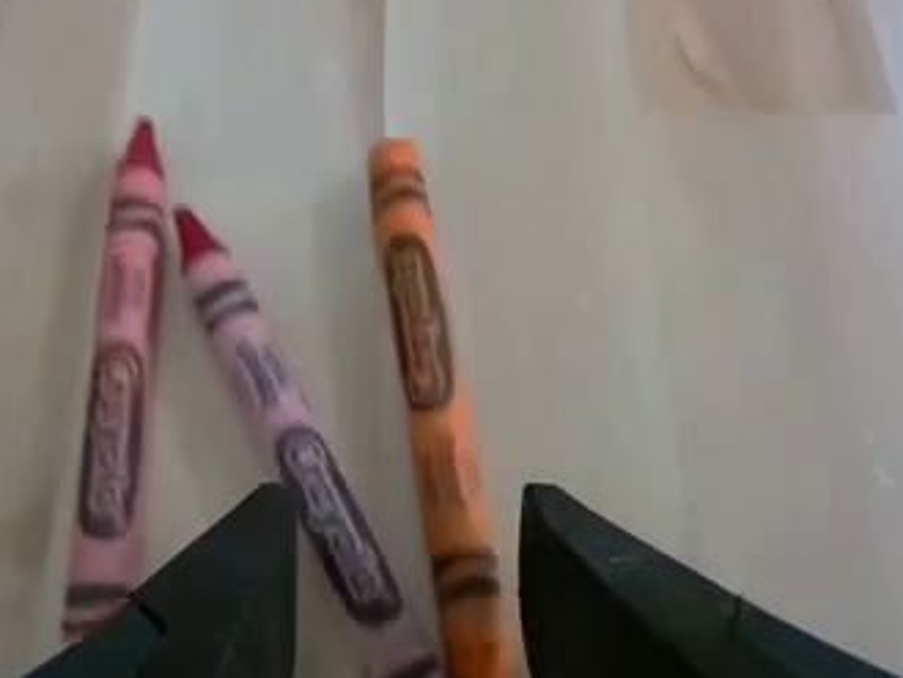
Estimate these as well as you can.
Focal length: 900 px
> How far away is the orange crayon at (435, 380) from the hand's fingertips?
1.0 inches.
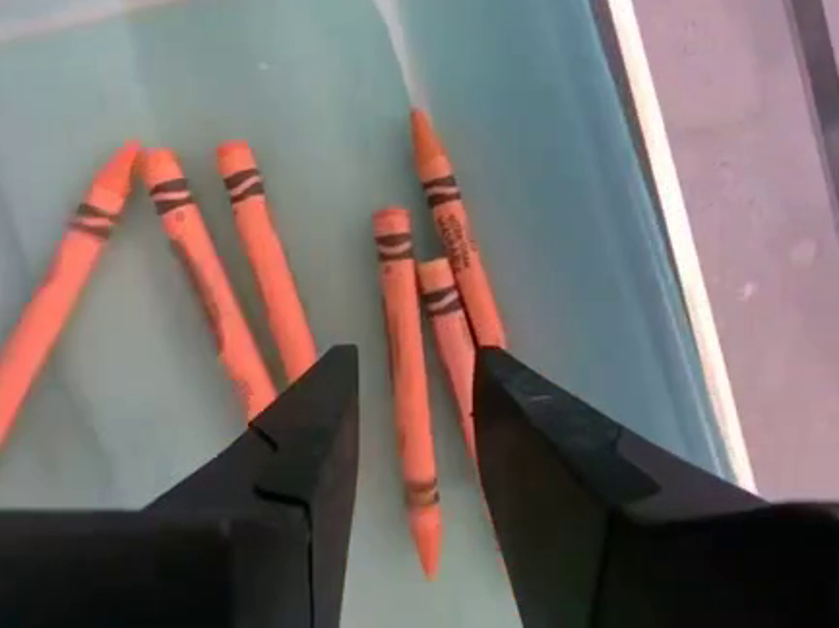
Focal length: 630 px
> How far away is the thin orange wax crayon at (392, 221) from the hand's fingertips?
2.2 inches.
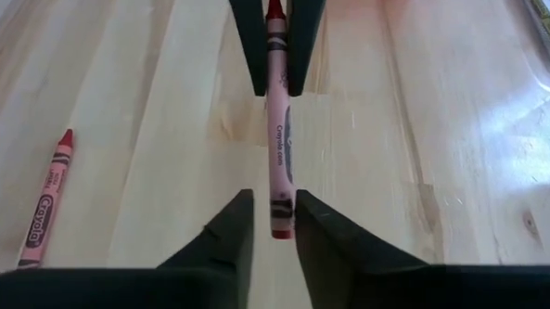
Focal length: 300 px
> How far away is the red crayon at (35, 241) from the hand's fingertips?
5.3 inches.
